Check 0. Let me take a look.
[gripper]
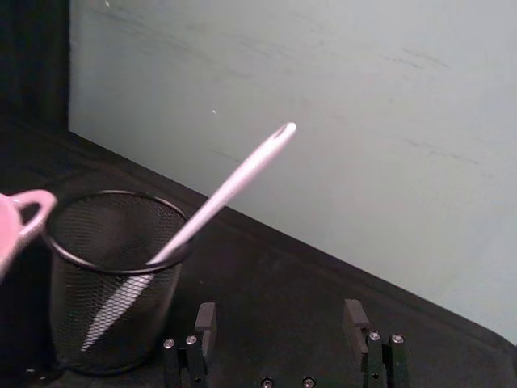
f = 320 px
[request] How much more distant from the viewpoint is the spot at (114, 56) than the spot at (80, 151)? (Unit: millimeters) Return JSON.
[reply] {"result_mm": 314}
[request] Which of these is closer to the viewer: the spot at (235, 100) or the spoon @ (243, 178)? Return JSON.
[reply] {"result": "spoon @ (243, 178)"}
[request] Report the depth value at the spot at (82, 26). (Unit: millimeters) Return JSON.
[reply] {"result_mm": 774}
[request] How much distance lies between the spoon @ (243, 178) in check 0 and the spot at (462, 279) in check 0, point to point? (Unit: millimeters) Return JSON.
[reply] {"result_mm": 703}
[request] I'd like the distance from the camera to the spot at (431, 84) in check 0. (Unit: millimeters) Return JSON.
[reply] {"result_mm": 587}
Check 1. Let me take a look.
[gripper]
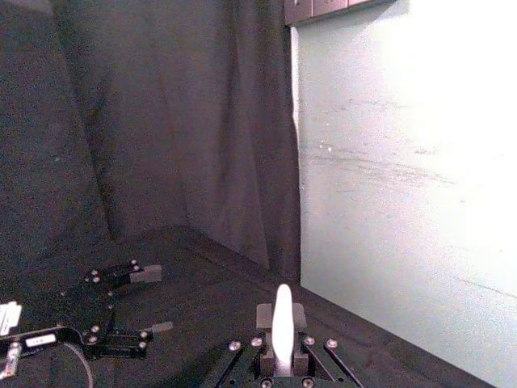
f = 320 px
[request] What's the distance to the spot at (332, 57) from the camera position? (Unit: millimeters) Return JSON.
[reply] {"result_mm": 725}
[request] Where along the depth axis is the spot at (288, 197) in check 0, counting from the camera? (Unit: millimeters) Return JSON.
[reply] {"result_mm": 757}
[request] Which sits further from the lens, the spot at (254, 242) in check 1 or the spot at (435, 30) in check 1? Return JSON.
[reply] {"result": "spot at (254, 242) in check 1"}
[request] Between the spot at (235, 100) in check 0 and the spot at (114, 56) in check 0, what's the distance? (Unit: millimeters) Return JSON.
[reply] {"result_mm": 330}
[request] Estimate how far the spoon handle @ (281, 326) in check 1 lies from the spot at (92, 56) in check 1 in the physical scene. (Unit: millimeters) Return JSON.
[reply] {"result_mm": 681}
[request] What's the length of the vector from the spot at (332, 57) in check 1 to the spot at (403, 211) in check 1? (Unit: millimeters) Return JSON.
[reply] {"result_mm": 381}
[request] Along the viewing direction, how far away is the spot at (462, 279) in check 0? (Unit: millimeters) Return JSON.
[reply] {"result_mm": 693}
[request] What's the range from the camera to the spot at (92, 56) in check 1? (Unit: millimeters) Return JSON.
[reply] {"result_mm": 626}
